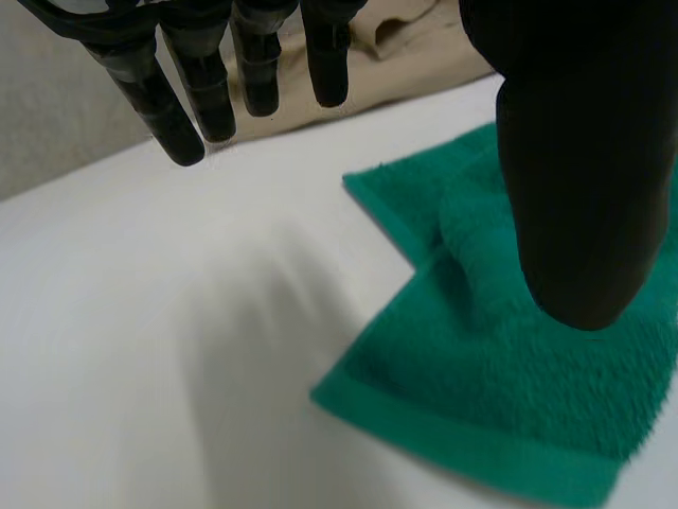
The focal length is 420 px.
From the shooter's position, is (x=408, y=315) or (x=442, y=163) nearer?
(x=408, y=315)

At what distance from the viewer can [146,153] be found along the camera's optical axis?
1.721 feet

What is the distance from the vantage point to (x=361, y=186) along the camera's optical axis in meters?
0.33

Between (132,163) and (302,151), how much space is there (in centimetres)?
24.2

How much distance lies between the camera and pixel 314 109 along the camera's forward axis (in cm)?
44.1

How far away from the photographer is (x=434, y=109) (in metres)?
0.40

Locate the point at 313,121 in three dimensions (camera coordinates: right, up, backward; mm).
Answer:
(-28, 144, -439)

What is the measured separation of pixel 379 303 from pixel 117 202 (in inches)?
13.12

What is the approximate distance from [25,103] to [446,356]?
0.58m

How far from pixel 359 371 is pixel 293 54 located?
49.4 cm

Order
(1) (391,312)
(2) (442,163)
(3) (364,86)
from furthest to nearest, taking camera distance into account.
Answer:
(3) (364,86)
(2) (442,163)
(1) (391,312)

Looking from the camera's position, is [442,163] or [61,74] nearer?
[442,163]

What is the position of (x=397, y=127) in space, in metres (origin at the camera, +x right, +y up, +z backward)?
(0.054, 0.122, -0.391)

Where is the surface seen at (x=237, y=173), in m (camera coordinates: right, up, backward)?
(-0.099, 0.082, -0.404)

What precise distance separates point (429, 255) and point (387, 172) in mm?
108

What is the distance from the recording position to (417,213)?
0.931 feet

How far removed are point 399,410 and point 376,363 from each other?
27 mm

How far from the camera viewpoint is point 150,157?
1.660ft

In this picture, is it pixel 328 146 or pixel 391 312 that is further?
pixel 328 146

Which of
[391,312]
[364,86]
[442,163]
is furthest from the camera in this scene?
[364,86]

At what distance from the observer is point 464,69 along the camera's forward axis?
43.0cm

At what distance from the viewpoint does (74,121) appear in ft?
1.76

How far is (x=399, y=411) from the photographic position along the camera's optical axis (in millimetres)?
185
